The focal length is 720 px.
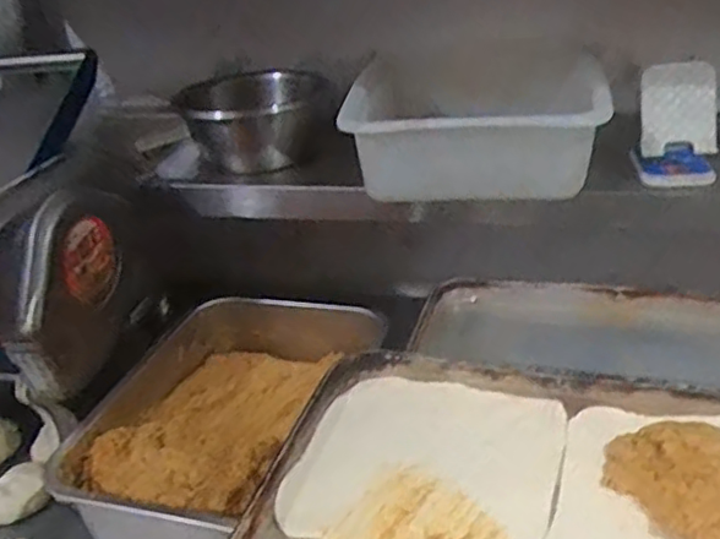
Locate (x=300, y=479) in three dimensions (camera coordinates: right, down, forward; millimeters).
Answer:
(-45, 159, 546)

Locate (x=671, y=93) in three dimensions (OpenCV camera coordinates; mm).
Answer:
(324, -183, 752)

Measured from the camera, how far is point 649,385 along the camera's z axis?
0.578 m

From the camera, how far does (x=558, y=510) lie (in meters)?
0.499

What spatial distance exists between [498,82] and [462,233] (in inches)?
9.30

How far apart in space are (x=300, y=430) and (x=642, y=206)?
0.661 meters

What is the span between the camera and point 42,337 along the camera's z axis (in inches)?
27.85

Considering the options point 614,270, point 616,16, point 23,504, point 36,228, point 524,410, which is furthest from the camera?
point 614,270

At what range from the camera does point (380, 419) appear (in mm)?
600

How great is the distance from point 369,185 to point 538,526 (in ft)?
1.342

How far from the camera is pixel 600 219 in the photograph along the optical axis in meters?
1.010

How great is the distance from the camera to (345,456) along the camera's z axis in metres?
0.564

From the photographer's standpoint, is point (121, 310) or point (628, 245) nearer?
point (121, 310)

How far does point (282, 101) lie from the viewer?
36.94 inches

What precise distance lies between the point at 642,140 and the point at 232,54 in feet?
2.097

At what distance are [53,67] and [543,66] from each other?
649 mm

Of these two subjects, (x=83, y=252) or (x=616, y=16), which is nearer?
(x=83, y=252)

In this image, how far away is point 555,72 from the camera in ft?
3.322

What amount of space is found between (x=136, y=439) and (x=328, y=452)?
240mm

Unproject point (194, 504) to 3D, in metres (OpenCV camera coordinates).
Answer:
(-0.148, 0.209, 0.642)

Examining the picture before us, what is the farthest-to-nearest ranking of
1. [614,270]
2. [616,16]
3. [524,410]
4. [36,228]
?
[614,270]
[616,16]
[36,228]
[524,410]

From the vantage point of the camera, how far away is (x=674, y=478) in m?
0.486

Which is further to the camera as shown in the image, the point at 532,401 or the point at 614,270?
the point at 614,270
